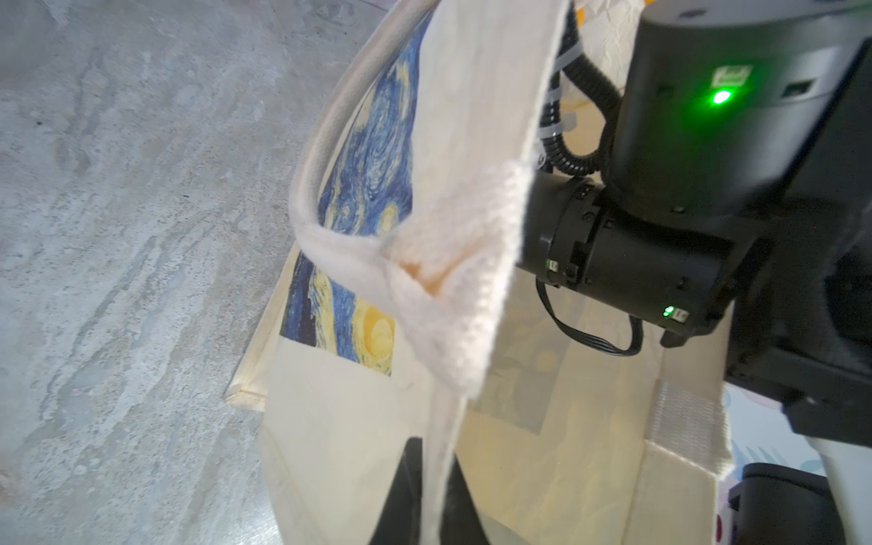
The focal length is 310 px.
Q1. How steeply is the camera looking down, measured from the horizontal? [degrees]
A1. 56

